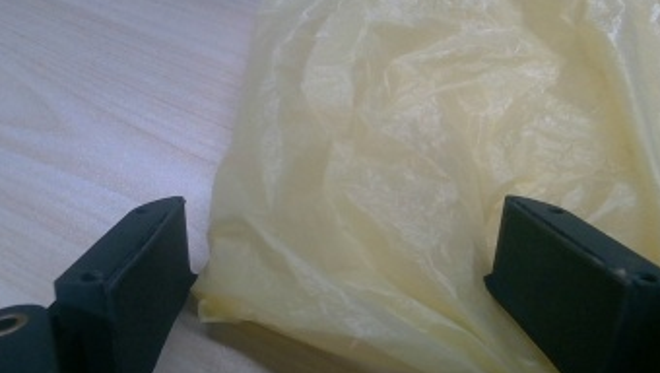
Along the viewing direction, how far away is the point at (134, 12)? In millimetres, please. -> Approx. 155 millimetres.
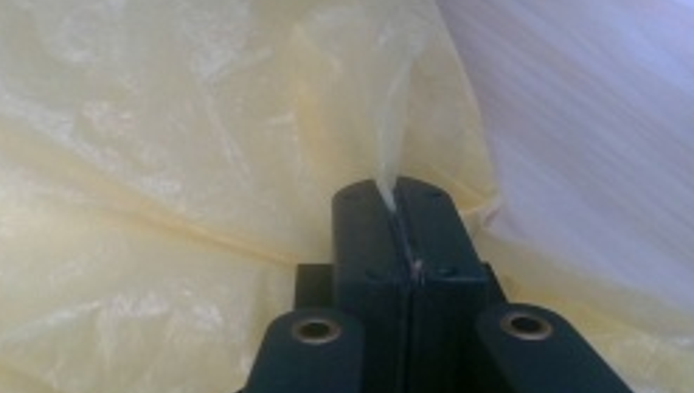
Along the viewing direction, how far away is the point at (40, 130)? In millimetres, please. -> Approx. 114 millimetres.
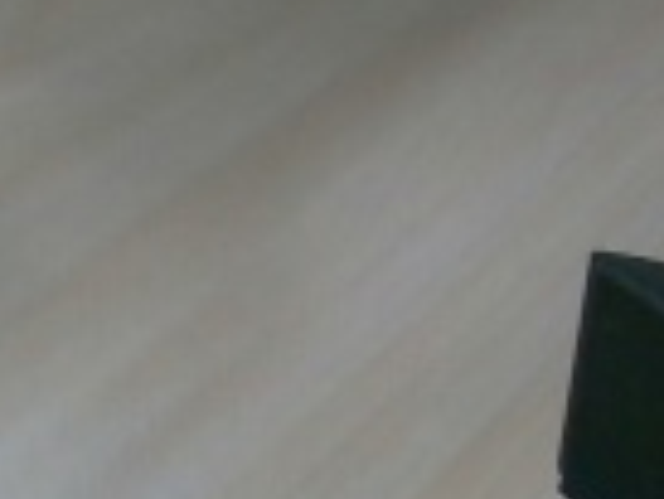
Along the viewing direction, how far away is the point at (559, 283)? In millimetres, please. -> Approx. 246 millimetres.
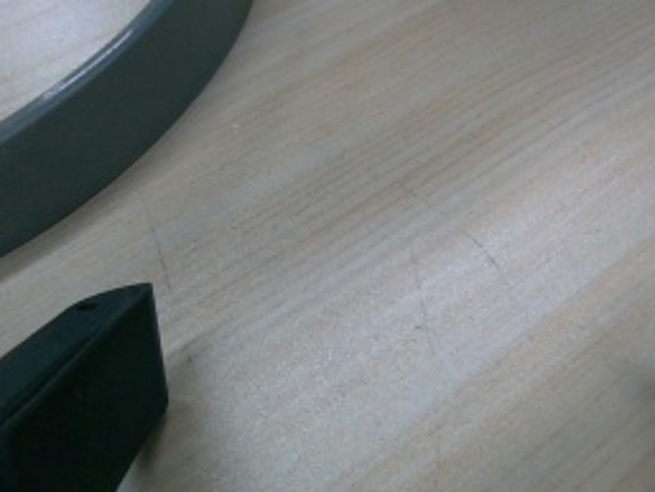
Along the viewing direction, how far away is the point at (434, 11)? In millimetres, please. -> Approx. 147 millimetres.
